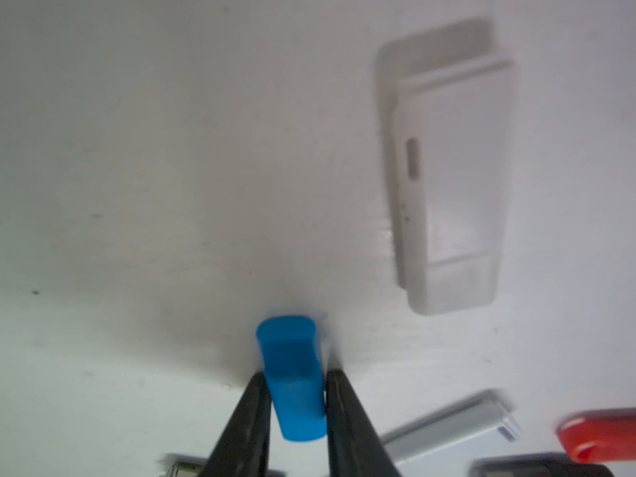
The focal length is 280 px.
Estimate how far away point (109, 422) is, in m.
0.11
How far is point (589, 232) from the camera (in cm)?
6.3
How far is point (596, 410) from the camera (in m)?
0.10
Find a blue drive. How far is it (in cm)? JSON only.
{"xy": [286, 335], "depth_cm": 7.9}
